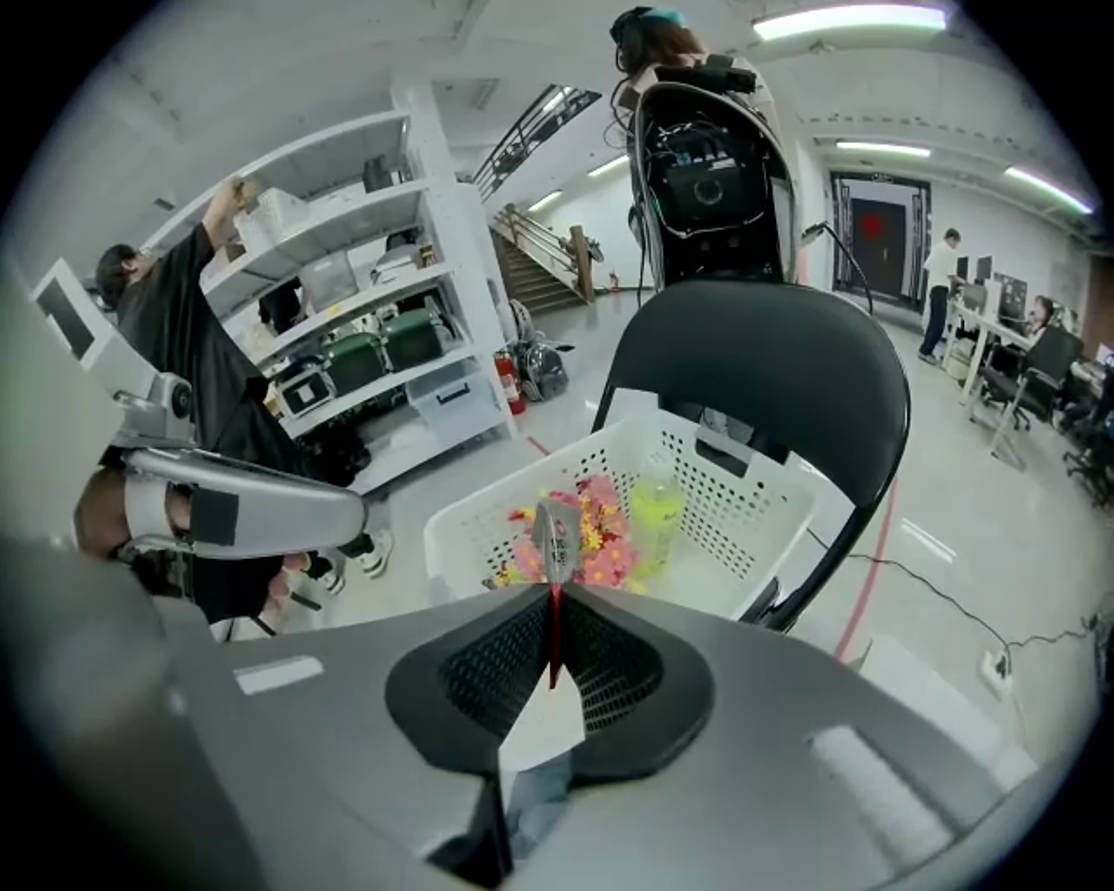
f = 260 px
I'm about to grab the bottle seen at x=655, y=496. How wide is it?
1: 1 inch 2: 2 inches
2

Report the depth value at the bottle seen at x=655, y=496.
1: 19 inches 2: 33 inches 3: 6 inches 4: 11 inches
4

